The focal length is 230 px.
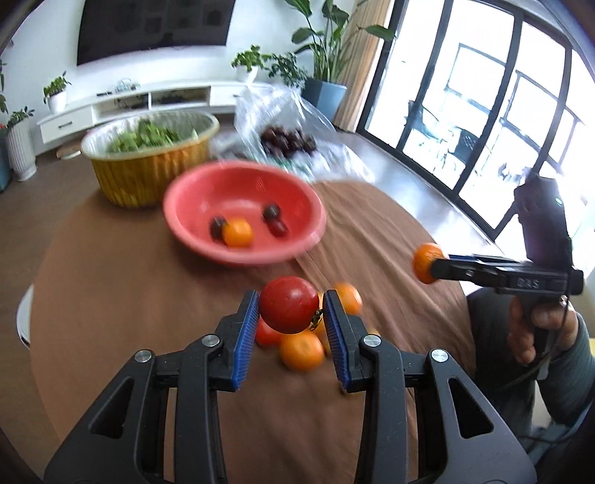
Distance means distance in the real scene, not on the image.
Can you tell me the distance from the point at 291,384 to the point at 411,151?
2450 millimetres

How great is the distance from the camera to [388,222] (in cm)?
40.2

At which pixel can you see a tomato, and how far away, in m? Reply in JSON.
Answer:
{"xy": [288, 308], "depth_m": 0.113}

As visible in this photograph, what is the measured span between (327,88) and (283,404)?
210.3 cm

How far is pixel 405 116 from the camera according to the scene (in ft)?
6.22

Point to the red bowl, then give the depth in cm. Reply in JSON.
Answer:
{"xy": [244, 212], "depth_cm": 33.6}

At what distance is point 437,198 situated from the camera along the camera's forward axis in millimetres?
1706

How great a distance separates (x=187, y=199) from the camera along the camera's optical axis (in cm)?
27.7

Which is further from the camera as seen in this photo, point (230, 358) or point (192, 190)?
point (192, 190)

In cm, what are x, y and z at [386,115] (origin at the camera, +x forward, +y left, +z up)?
(205.2, -103.0, 133.6)

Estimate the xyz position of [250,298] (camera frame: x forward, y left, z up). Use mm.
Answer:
(111, 20, -29)

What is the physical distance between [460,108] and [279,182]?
7.194 ft

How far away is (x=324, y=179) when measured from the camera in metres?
0.41

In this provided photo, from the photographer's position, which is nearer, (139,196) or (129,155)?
(129,155)

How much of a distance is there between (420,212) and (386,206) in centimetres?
121.8

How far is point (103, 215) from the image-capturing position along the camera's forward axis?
27.3 centimetres

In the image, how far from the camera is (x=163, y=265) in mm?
242

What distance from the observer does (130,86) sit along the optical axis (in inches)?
45.61

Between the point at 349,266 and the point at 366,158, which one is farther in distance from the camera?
the point at 366,158
